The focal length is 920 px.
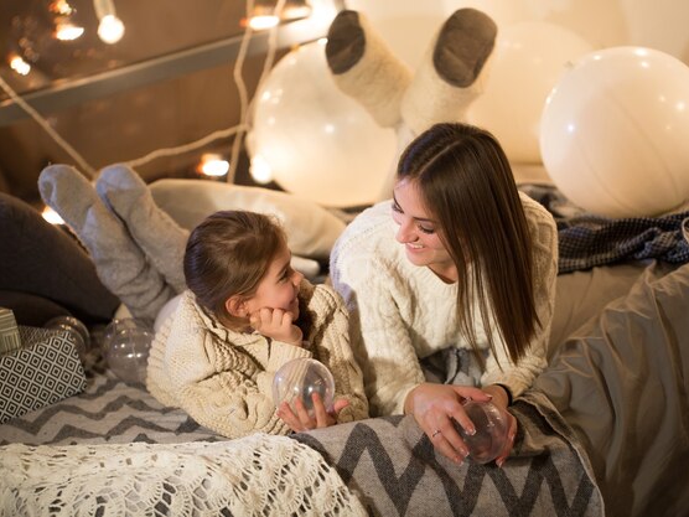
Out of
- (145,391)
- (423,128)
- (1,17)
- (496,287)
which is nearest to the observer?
(496,287)

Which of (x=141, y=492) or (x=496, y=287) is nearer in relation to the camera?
(x=141, y=492)

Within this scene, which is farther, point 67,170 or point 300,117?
point 300,117

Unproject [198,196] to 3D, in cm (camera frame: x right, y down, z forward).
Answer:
(-38, -16, 238)

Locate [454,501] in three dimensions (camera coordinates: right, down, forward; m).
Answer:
(0.17, 0.38, 1.43)

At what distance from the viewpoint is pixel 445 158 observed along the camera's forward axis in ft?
4.97

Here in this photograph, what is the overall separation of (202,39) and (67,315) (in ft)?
6.07

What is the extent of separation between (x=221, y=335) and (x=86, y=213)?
658 millimetres

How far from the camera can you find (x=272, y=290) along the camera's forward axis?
1.63 m

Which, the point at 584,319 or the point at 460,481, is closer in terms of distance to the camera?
the point at 460,481

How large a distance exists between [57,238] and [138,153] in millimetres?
1545

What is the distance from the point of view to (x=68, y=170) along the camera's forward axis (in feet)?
7.00

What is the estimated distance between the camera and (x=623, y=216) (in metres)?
2.26

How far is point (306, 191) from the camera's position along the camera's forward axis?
2.86 metres

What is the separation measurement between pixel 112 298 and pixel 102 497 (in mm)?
1173

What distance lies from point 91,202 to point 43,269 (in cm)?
25

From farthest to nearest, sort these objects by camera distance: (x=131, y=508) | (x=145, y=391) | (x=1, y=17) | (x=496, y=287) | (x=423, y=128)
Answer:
(x=1, y=17), (x=423, y=128), (x=145, y=391), (x=496, y=287), (x=131, y=508)

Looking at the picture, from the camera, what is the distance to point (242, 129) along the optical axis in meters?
3.67

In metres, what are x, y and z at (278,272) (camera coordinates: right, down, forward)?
(-0.12, 0.02, 1.64)

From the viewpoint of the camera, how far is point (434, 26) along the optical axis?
3.33 meters

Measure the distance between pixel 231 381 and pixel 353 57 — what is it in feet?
3.92

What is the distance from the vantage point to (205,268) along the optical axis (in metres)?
1.62

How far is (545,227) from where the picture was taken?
173 cm
